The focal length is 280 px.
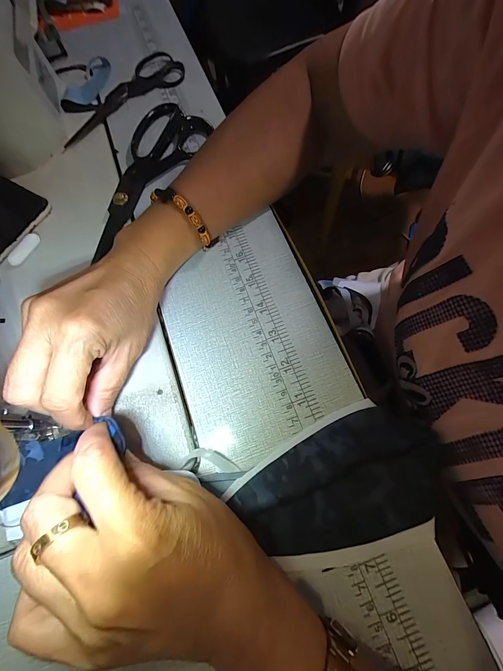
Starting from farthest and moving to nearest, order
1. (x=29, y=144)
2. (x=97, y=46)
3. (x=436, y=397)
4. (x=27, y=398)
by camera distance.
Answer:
(x=97, y=46) → (x=29, y=144) → (x=436, y=397) → (x=27, y=398)

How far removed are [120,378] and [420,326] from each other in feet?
0.72

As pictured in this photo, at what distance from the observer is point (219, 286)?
23.8 centimetres

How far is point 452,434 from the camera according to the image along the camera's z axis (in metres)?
0.20

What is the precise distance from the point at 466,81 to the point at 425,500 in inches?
10.21

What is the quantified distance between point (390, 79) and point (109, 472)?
0.29 meters

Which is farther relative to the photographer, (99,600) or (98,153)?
(98,153)

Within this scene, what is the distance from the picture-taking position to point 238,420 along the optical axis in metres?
0.20

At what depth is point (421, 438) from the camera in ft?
0.62

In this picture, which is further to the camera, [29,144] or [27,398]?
[29,144]

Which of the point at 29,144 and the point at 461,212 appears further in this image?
the point at 29,144

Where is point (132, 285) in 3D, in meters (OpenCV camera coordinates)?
(-0.079, -0.033, 0.188)

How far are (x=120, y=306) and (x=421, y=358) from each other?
21.8 centimetres

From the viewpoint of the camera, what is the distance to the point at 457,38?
165mm

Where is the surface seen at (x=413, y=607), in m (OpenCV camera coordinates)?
(0.094, 0.158, 0.165)

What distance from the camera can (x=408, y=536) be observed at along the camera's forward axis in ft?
0.57

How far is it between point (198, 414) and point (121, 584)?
0.10 meters

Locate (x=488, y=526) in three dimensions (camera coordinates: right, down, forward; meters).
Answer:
(0.150, 0.121, 0.179)

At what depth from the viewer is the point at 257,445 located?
19.7 centimetres

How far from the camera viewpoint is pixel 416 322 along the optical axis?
8.63 inches

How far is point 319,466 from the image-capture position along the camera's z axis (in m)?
0.18

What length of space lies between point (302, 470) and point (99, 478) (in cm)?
11.7

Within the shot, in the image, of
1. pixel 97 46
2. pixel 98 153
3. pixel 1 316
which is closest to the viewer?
pixel 1 316
